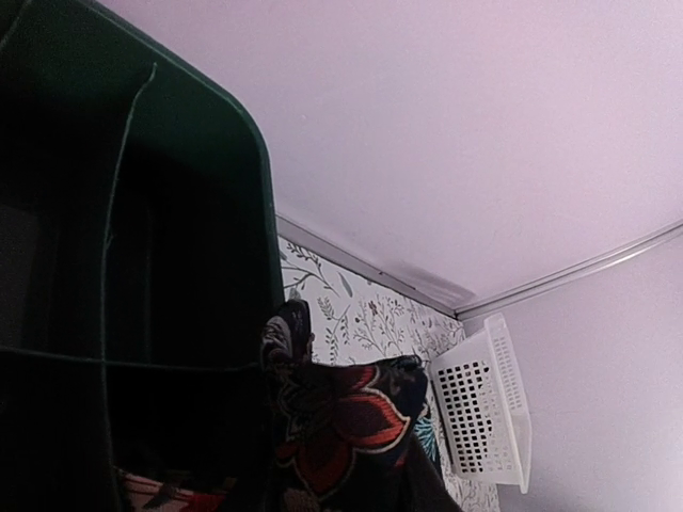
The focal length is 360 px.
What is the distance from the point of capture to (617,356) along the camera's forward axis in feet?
2.141

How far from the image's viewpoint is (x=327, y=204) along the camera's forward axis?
32.9 cm

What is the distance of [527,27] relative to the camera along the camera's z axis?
0.177 m

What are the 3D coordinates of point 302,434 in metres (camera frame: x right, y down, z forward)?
(-0.007, 0.036, 0.065)

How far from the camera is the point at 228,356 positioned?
14.1cm

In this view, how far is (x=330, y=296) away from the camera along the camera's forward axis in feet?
1.116

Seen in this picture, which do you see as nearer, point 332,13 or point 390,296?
point 332,13

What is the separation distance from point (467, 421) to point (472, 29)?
46.3cm

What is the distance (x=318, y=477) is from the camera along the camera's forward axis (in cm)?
6.1

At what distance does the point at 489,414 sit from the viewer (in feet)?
1.389

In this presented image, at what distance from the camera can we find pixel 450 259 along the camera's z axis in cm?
52.3

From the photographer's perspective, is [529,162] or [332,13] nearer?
[332,13]

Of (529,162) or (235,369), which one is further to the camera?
(529,162)

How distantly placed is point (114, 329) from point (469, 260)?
0.504 meters

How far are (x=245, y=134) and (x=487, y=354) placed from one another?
41.3 cm

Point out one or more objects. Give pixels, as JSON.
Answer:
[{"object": "tie", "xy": [342, 428]}]

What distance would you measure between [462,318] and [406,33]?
0.793m

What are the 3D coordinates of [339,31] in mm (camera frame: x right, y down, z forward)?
(1, -119, 173)
